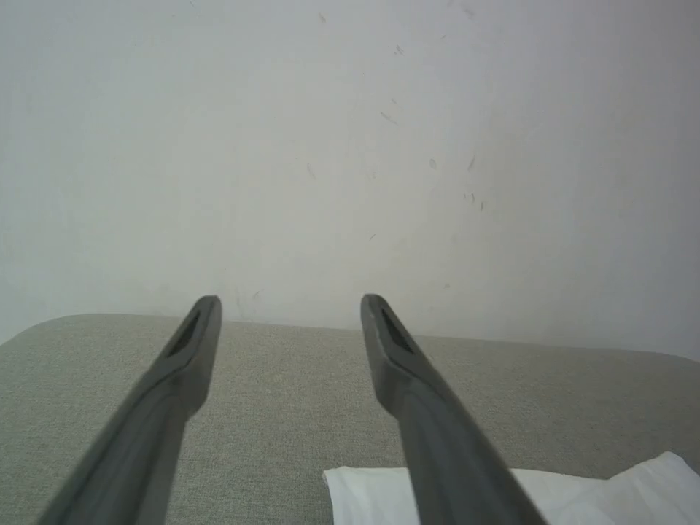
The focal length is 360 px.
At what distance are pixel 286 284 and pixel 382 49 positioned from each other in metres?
0.415

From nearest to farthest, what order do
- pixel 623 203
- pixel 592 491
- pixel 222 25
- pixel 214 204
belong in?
pixel 592 491 < pixel 222 25 < pixel 214 204 < pixel 623 203

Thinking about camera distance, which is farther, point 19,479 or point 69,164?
point 69,164

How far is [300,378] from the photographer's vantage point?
0.394 m

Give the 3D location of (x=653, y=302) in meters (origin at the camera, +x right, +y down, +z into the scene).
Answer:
(0.581, 0.076, 0.748)

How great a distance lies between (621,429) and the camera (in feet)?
1.298

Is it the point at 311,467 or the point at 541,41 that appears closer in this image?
the point at 311,467

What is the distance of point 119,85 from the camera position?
0.505 metres

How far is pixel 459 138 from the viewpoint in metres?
0.596

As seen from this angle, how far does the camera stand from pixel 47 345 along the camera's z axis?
40.6cm

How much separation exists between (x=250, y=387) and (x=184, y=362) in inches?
12.56

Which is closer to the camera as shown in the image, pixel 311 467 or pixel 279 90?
pixel 311 467

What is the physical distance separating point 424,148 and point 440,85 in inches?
3.76

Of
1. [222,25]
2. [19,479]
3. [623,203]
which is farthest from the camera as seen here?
[623,203]

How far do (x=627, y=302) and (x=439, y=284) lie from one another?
37.3cm

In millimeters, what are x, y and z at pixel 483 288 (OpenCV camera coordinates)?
(240, 48, 697)

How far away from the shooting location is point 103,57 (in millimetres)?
488

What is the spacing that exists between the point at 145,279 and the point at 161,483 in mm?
656

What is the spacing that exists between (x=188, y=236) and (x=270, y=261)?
0.150 metres

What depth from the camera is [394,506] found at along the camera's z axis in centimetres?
26.8

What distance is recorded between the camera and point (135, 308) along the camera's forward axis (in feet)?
2.089

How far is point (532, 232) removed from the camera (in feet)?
2.193

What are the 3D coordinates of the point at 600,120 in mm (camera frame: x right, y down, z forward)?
(400, -228, 611)
